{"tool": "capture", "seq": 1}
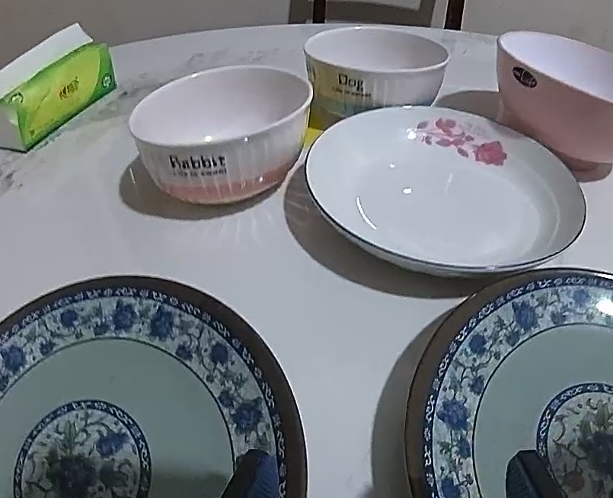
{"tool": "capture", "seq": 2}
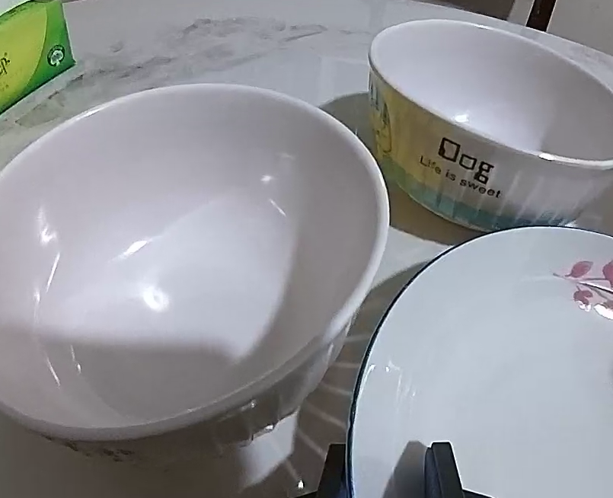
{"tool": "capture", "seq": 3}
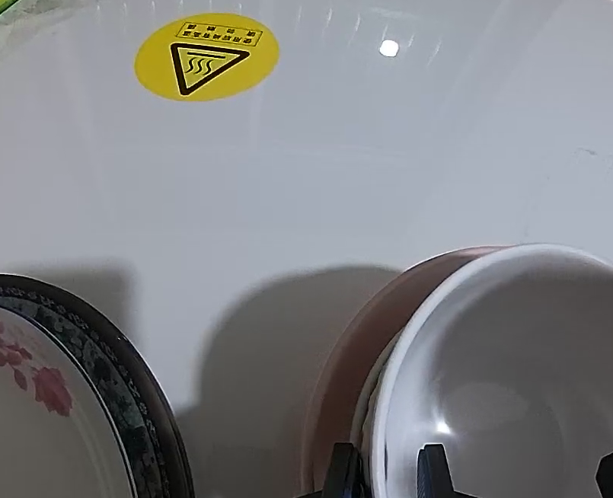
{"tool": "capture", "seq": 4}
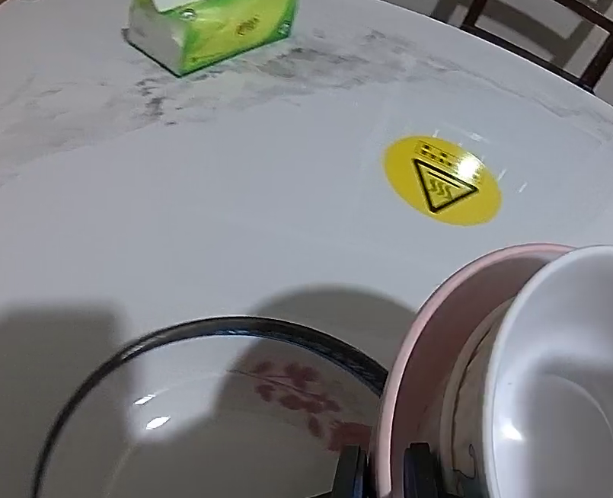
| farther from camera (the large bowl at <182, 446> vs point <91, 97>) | point <91, 97> |
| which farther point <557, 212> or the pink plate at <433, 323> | point <557, 212> |
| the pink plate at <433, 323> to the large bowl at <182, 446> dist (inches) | 5.4 |
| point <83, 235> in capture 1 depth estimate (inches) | 11.4 |
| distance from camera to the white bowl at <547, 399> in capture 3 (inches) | 5.7 |
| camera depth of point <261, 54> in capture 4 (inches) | 16.6 |
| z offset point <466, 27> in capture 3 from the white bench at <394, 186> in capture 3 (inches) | 3.7 |
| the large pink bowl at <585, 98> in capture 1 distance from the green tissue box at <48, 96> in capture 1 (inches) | 17.8 |
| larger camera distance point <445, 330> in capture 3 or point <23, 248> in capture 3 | point <23, 248> in capture 3 |
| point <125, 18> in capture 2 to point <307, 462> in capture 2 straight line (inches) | 15.9 |
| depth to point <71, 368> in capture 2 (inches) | 5.3 |
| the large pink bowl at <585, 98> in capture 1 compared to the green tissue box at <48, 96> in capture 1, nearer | large pink bowl |
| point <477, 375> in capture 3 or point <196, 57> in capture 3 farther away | point <196, 57> in capture 3 |
